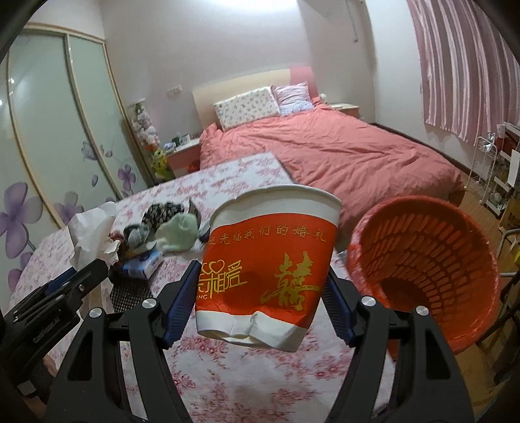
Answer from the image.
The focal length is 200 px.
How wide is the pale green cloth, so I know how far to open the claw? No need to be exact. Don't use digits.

six centimetres

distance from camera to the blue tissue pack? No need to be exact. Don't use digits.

twenty-five centimetres

